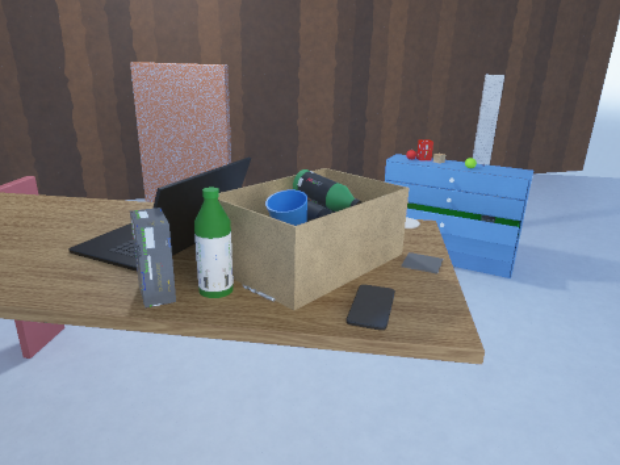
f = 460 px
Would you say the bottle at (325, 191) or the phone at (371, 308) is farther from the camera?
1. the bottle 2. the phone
1

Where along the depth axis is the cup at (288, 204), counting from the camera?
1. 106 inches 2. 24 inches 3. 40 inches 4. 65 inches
3

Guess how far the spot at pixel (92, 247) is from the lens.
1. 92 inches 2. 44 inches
2

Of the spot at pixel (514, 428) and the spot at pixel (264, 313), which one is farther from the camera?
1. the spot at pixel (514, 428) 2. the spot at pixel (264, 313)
1

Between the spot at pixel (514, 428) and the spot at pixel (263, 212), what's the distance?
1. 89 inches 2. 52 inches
2

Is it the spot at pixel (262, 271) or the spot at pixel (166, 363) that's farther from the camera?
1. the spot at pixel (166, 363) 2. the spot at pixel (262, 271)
1

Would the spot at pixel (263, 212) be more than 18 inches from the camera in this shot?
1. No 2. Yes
2

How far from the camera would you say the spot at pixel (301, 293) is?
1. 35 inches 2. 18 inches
1

